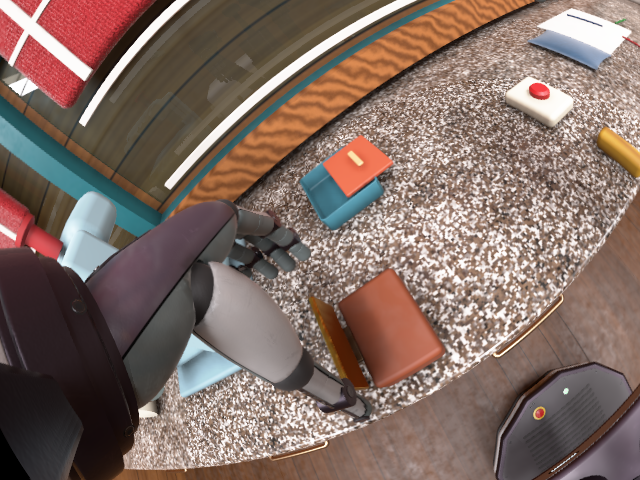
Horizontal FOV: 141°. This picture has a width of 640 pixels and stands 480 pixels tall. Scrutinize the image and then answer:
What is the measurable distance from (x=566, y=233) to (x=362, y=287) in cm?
30.2

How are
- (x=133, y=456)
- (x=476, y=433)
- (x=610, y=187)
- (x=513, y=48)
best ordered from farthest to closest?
1. (x=476, y=433)
2. (x=133, y=456)
3. (x=513, y=48)
4. (x=610, y=187)

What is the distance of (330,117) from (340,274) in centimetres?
40.1

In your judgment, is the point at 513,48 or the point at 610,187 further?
the point at 513,48

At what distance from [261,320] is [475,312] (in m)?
0.30

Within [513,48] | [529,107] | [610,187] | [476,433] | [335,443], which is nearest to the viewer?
[610,187]

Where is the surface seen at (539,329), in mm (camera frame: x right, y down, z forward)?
(971, 396, 814)

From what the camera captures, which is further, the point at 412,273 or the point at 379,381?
the point at 412,273

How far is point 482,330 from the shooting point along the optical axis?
0.26 metres

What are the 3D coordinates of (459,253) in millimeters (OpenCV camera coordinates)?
(194, 19, 326)

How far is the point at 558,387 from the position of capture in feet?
1.68

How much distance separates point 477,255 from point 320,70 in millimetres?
558

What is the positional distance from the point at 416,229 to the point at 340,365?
0.24m

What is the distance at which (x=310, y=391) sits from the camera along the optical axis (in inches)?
4.21

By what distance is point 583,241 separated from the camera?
0.725 feet

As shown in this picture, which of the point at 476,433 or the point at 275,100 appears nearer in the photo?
the point at 275,100

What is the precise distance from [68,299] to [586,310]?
4.752 feet

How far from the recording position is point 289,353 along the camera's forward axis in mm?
92

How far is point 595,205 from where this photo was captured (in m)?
0.22

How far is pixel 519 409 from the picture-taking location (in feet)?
1.87

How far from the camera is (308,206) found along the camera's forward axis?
0.54m

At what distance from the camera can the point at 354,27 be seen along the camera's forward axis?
431 millimetres

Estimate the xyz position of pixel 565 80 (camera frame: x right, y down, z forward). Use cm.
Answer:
(53.5, -34.8, 30.6)
